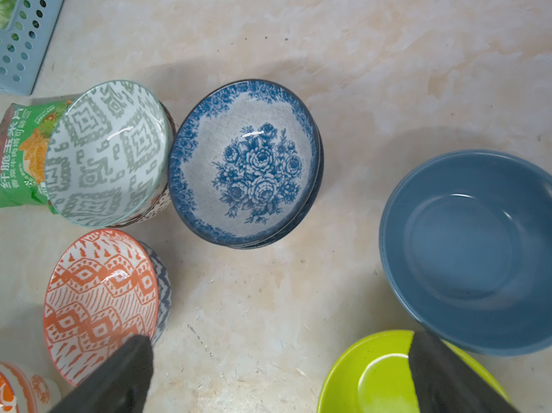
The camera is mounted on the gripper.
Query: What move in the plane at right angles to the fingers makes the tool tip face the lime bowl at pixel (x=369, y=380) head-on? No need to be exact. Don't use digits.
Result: Right: seven centimetres, then down: twelve centimetres.
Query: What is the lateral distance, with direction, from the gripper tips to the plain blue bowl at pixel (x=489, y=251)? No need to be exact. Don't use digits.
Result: Right: fifteen centimetres.
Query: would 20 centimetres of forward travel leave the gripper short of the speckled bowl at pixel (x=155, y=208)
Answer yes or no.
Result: No.
